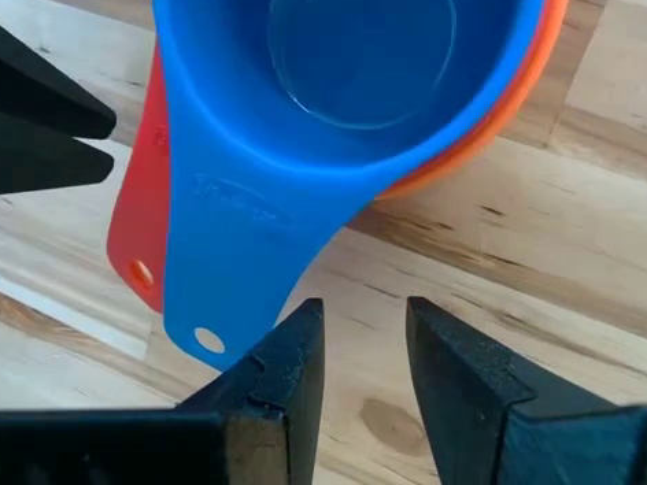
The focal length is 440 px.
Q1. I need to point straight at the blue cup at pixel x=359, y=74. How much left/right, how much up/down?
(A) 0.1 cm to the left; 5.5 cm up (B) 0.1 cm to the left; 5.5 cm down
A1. A

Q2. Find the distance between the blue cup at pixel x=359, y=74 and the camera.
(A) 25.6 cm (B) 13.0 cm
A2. B

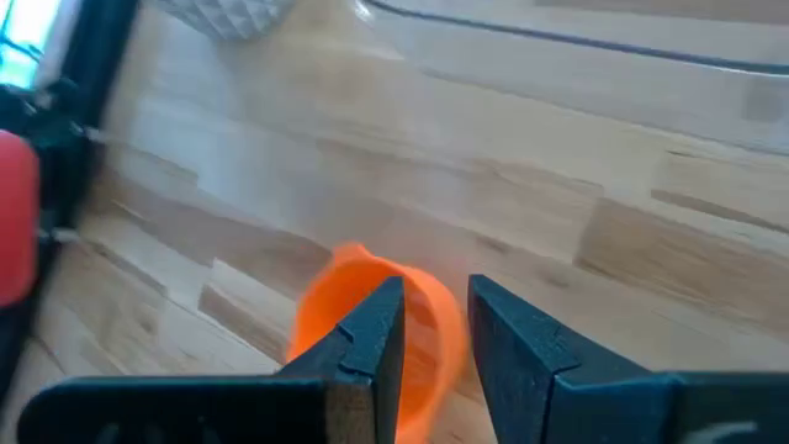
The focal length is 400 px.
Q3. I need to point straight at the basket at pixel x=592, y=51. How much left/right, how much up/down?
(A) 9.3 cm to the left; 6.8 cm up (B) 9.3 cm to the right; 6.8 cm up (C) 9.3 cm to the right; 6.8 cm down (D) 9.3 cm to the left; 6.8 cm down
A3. B

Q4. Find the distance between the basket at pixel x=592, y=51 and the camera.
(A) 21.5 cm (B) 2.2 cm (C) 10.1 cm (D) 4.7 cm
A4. A

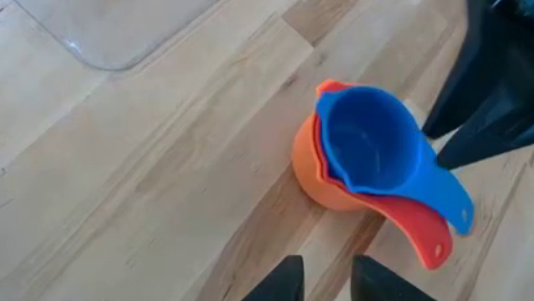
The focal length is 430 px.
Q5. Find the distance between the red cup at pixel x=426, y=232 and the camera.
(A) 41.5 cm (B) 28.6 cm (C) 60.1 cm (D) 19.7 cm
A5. B

